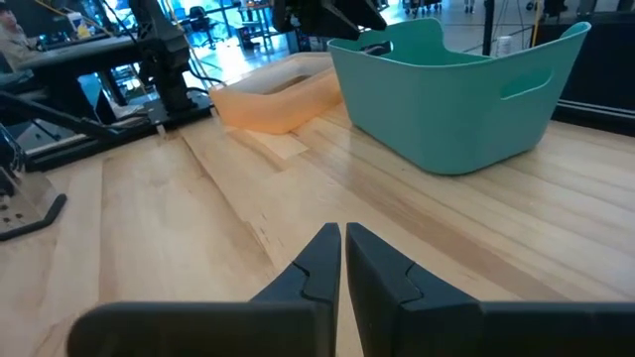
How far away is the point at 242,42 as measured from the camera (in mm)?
5216

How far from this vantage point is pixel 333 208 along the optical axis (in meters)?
0.324

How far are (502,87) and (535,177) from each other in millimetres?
102

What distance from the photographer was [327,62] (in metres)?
0.669

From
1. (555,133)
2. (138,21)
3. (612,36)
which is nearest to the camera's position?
(555,133)

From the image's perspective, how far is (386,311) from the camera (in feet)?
0.208

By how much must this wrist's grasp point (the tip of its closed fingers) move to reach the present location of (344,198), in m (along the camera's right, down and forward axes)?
(0.021, 0.001, 0.227)

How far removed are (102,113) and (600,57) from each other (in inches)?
103.27

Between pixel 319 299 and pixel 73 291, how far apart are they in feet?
1.067

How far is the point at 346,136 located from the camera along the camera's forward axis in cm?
46.6

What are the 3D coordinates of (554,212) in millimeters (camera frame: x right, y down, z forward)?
(200, 27, 266)

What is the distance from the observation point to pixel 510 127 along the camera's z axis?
305mm

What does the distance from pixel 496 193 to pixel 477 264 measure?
0.095 meters

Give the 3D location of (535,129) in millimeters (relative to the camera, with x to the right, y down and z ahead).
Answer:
(223, -52, 322)

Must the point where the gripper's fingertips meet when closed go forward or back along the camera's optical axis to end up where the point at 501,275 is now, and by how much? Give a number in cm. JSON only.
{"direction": "forward", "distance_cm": 11.4}

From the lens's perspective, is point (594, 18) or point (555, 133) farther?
point (594, 18)

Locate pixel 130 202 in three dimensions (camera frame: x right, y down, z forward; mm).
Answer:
(-237, 29, 410)

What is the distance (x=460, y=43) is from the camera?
405.9 cm

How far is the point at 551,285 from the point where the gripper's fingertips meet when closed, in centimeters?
18.5

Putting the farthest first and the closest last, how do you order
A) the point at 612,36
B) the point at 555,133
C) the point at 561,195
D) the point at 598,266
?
1. the point at 612,36
2. the point at 555,133
3. the point at 561,195
4. the point at 598,266

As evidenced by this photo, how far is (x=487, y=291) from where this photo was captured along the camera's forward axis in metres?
0.215

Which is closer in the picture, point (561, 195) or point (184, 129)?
point (561, 195)

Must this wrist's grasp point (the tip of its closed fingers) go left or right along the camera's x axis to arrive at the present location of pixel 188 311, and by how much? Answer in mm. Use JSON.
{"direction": "left", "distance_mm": 24}

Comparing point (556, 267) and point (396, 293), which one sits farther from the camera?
point (556, 267)

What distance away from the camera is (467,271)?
23.2 cm

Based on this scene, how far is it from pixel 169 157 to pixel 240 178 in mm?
180

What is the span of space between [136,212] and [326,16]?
33.5 cm
